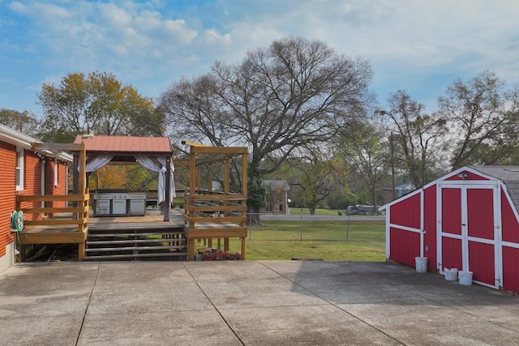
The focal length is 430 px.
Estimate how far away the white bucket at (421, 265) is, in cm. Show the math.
Edge pixels: (421, 256), (421, 272)
True size ≈ 34.2 cm
Size in the image = 272 - 256 = 16 px
Depth = focal length · true size / size in the image = 430 · 34.2 / 16 = 919.1 cm
